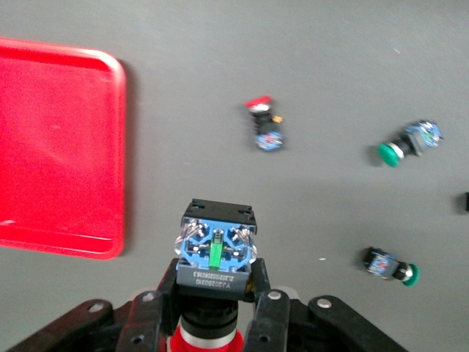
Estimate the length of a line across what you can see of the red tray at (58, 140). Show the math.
Real span ~ 33.4 cm
Edge pixels: (63, 46), (63, 254)
Span in pixels = 254 - 46 = 208 px
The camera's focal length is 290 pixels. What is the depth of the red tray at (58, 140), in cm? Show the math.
Distance from the camera = focal length * real span / span in pixels = 290 * 33.4 / 208 = 46.6 cm
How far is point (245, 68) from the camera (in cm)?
41.1
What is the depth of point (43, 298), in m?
0.538
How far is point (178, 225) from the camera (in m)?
0.482
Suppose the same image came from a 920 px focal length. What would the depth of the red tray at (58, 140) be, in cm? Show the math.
Distance from the camera = focal length * real span / span in pixels = 920 * 33.4 / 208 = 147.7 cm
